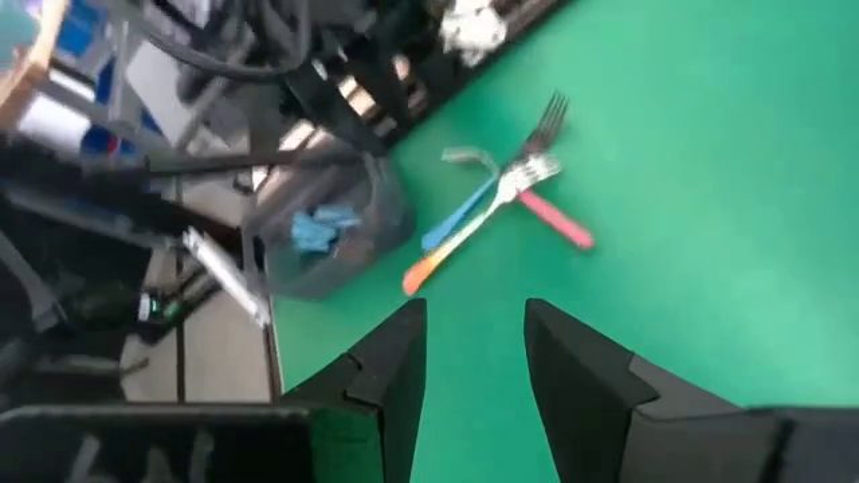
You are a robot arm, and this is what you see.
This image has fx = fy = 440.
<question>Hey, is the hand aimed at the blue handle to within about 0.044 metres?</question>
<answer>no</answer>
<question>How much further along its pointing direction must the tool tip go to reach the level of the blue handle?</question>
<answer>Close to 0.342 metres.</answer>
